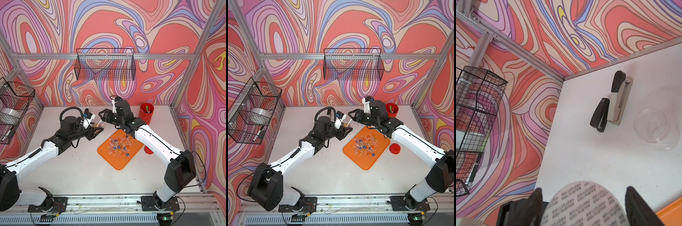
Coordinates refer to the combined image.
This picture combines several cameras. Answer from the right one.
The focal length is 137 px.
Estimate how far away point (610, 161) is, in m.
0.411
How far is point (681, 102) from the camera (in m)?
0.330
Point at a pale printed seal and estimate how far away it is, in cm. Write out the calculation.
Location: (582, 210)
Edges: (545, 209), (623, 209)
Apparent size = 623 - 545 = 78 px
Actual size ≈ 4.5 cm
Distance = focal length · actual size / apparent size = 137 · 4.5 / 78 = 7.9 cm
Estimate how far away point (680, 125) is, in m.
0.317
